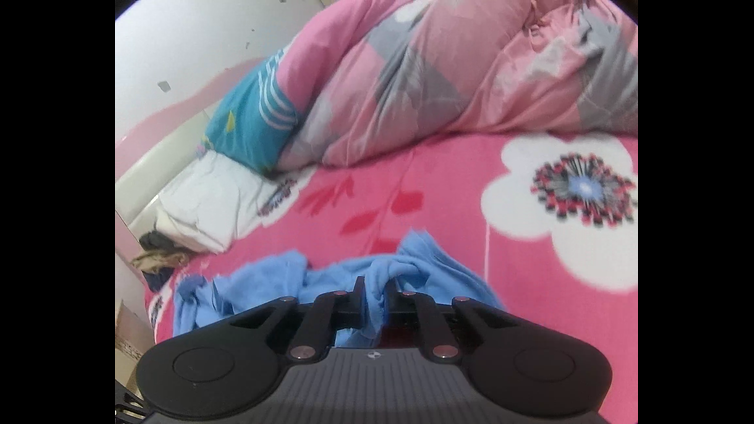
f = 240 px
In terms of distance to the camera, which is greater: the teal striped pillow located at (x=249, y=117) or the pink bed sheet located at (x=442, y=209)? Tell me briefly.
The teal striped pillow sits farther back.
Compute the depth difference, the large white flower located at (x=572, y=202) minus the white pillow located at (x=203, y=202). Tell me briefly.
Approximately -30.8 cm.
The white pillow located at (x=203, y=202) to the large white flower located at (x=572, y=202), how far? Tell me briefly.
The distance is about 70.2 cm.
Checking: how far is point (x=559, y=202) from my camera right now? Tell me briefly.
It's 19.6 cm away.
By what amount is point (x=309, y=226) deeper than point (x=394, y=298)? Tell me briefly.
27.8 cm behind.
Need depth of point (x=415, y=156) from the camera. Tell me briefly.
It's about 38.8 cm away.
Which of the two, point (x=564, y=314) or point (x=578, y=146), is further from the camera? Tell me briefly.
Looks like point (x=578, y=146).
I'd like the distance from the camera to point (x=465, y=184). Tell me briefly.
Close to 28.7 cm.
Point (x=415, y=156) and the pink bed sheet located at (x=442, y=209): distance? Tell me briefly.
roughly 14.7 cm
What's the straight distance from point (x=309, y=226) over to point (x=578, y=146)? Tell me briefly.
It's about 41.7 cm.
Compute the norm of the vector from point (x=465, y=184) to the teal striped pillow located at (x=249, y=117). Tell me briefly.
49.3 cm or so.
